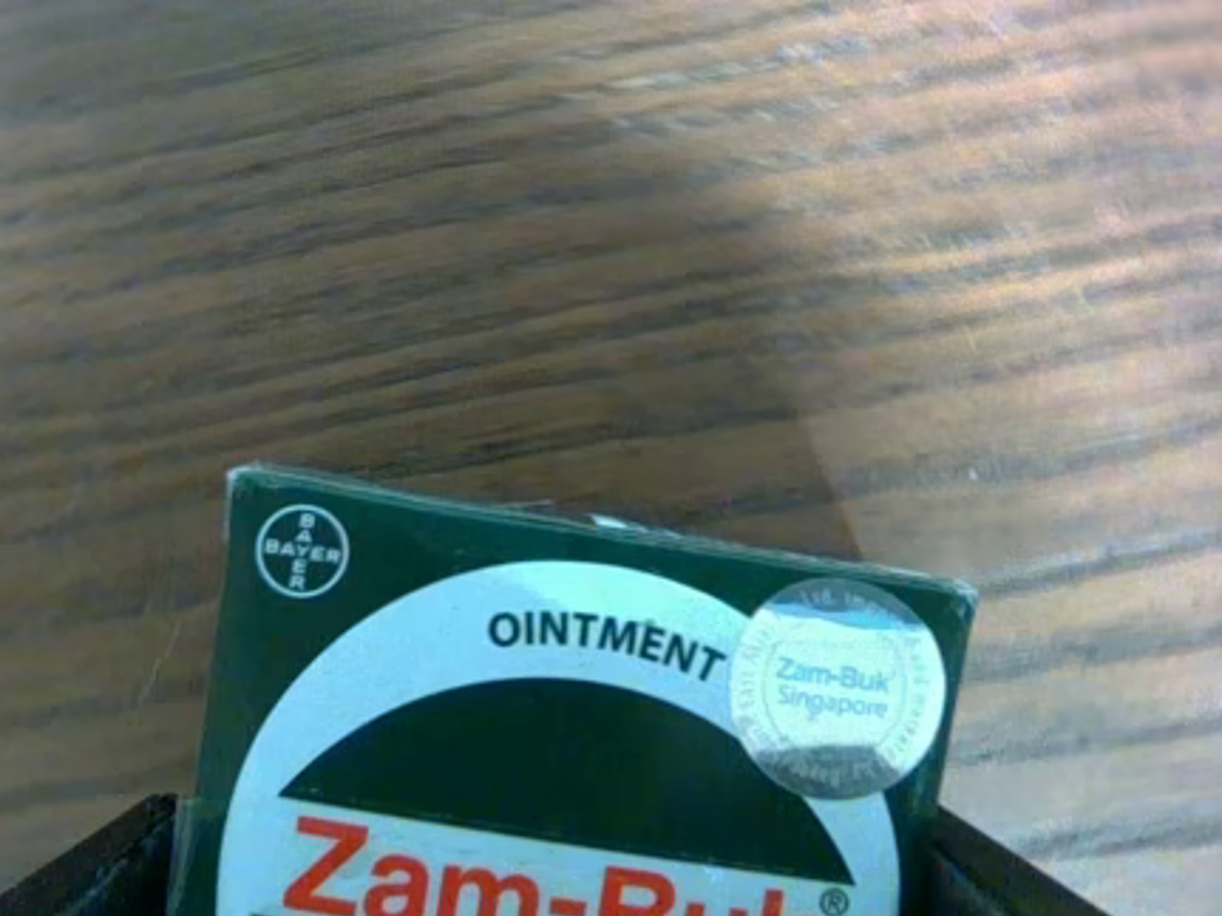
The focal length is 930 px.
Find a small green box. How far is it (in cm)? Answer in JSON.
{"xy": [576, 733], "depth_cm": 7.3}
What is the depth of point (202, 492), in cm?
10.2
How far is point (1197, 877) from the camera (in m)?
0.101
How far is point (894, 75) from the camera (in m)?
0.101
